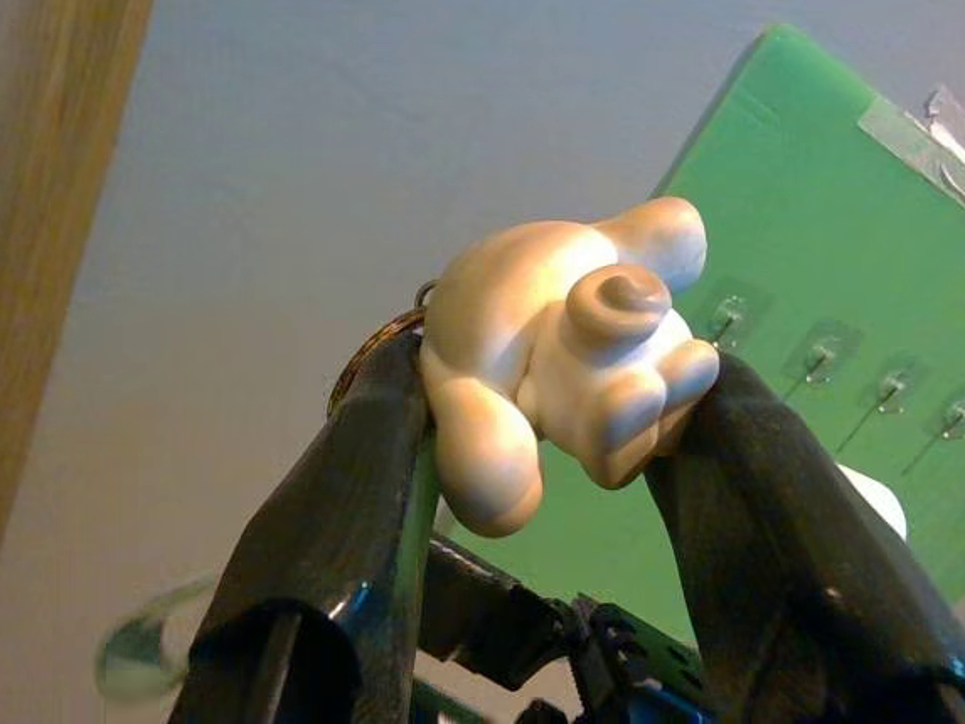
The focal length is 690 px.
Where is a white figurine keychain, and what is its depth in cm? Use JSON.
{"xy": [558, 344], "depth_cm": 8.2}
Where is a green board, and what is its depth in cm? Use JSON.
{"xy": [856, 253], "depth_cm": 44.8}
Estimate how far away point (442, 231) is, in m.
0.41
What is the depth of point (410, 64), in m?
0.36
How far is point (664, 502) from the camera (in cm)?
8.8
